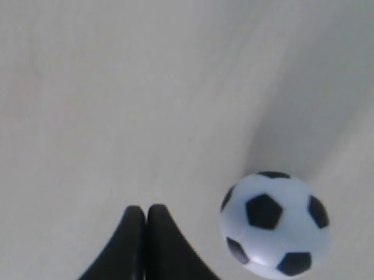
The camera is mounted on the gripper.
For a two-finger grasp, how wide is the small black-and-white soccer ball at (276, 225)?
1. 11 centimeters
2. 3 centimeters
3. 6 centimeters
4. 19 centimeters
2
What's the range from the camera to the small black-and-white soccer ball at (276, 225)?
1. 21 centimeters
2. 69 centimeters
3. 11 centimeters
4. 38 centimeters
3
